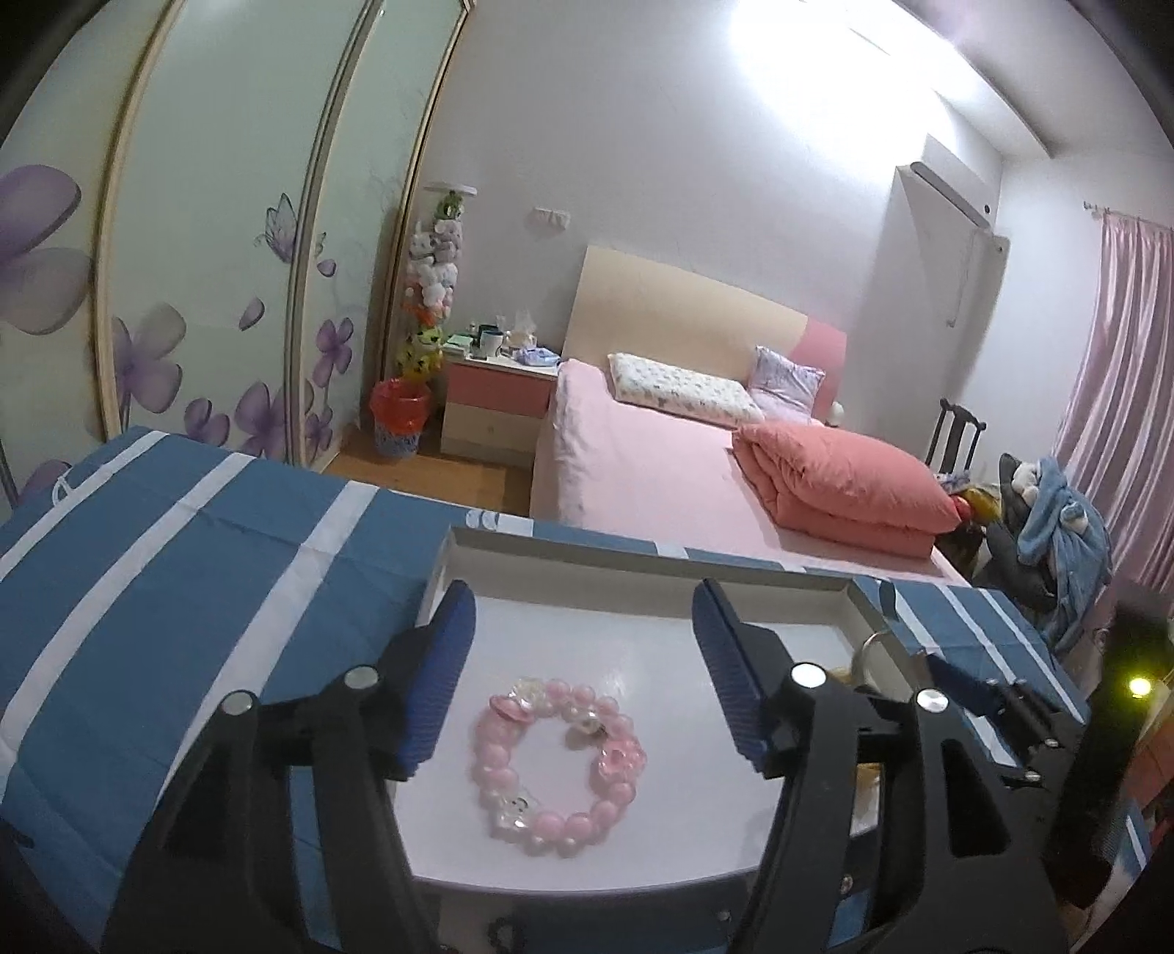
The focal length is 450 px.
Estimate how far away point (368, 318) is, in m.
1.735
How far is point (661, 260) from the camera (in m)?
1.945
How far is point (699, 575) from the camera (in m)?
0.307
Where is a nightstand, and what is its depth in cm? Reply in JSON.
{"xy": [495, 409], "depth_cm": 186.2}
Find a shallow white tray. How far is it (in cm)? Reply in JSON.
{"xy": [605, 621], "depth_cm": 27.7}
